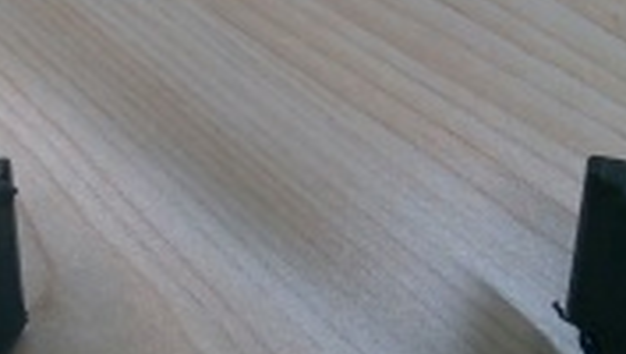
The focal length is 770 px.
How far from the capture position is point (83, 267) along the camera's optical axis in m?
0.110

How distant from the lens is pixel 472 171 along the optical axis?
13.0 centimetres

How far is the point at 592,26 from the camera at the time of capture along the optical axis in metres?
0.150

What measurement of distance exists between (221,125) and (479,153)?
1.70 inches

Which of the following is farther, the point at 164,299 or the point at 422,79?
the point at 422,79

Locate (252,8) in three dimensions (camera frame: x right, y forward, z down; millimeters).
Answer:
(-11, 139, -31)

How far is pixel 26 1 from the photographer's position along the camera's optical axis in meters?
0.131

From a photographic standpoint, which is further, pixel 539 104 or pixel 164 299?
pixel 539 104

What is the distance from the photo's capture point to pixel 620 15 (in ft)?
0.501

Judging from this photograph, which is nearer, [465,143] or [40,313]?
[40,313]

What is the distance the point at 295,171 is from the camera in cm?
12.4

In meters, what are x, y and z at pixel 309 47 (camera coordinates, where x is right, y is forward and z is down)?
(-0.001, 0.137, -0.023)

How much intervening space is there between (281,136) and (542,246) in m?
0.045

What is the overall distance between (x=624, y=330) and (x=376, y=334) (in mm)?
35

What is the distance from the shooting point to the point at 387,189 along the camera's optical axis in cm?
12.6

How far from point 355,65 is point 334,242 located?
0.113 feet

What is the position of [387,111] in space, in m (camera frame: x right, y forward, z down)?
(0.012, 0.133, -0.011)

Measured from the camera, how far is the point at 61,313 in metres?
0.107

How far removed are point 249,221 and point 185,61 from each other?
3.2cm

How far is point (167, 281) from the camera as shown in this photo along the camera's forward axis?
4.40 inches
